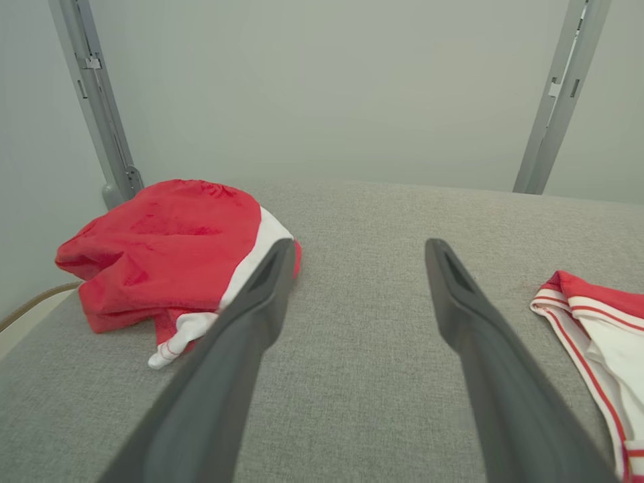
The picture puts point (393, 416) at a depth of 198 millimeters.
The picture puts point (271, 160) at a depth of 810 millimeters.
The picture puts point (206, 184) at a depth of 386 millimeters.
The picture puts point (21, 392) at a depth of 224 millimeters.
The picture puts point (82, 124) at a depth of 667 millimeters.
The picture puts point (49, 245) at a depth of 623 millimeters.
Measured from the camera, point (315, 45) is 657 millimeters away.
